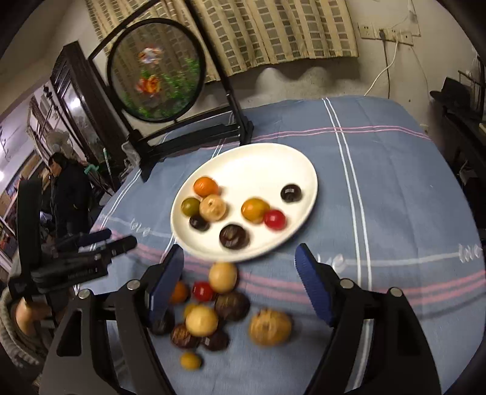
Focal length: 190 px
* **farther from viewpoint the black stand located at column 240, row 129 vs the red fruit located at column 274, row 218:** the black stand
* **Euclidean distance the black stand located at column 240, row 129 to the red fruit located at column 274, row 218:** 257 mm
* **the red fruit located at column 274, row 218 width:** 30 mm
